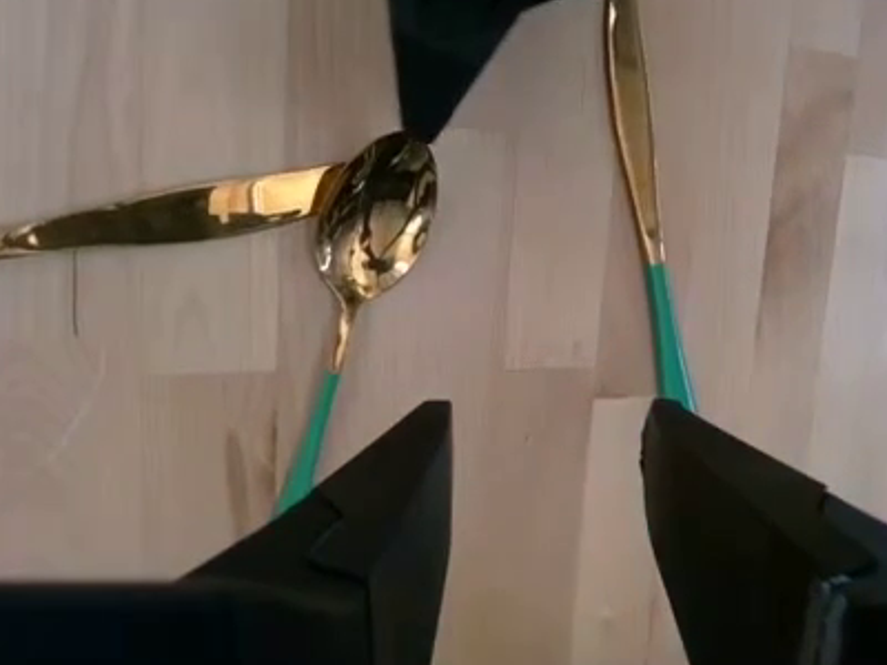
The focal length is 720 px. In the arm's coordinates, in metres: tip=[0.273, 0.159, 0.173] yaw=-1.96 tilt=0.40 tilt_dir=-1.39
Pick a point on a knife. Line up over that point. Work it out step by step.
Knife: pixel (158, 213)
Where the gripper would land: (357, 293)
Error right in the picture ≈ -0.069 m
Error up in the picture ≈ 0.031 m
Picture right, in the arm's axes = (cos(yaw), sin(yaw)) = (cos(-1.96), sin(-1.96)) = (-0.379, -0.925)
Picture up, in the arm's axes = (-sin(yaw), cos(yaw)) = (0.925, -0.379)
Move = error right × picture right + error up × picture up = -0.069 × (-0.379, -0.925) + 0.031 × (0.925, -0.379) = (0.055, 0.052) m
Target = tip + move = (0.273, 0.159) + (0.055, 0.052) = (0.328, 0.211) m
Distance to move = √(0.055² + 0.052²) = 0.076 m
Lined up already (within 0.02 m)? 0.076 ≥ 0.02, so no
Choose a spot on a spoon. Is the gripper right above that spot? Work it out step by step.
Spoon: pixel (371, 222)
Where the gripper would land: (357, 293)
Error right in the picture ≈ 0.006 m
Error up in the picture ≈ 0.027 m
Picture right, in the arm's axes = (cos(yaw), sin(yaw)) = (cos(-1.96), sin(-1.96)) = (-0.379, -0.925)
Picture up, in the arm's axes = (-sin(yaw), cos(yaw)) = (0.925, -0.379)
Move = error right × picture right + error up × picture up = 0.006 × (-0.379, -0.925) + 0.027 × (0.925, -0.379) = (0.023, -0.016) m
Target = tip + move = (0.273, 0.159) + (0.023, -0.016) = (0.296, 0.143) m
Distance to move = √(0.023² + (-0.016)²) = 0.028 m
Lined up (within 0.02 m)? 0.028 ≥ 0.02, so no
